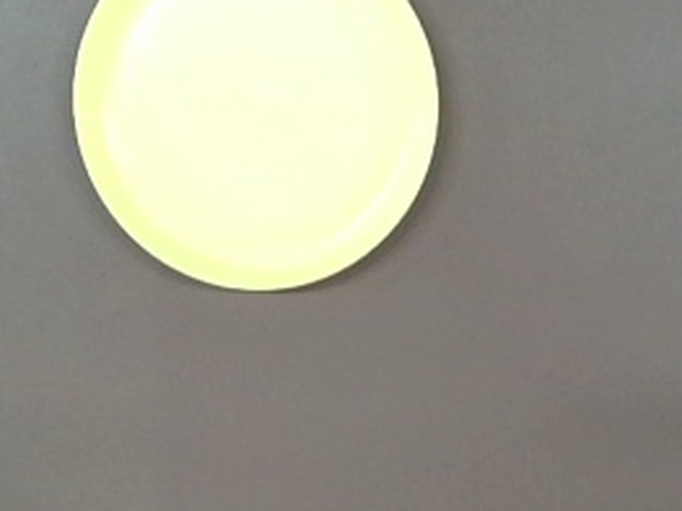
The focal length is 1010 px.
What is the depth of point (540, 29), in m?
0.515
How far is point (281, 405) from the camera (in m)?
0.563
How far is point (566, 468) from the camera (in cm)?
56.7
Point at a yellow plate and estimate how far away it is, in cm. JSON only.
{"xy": [255, 105], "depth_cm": 52.1}
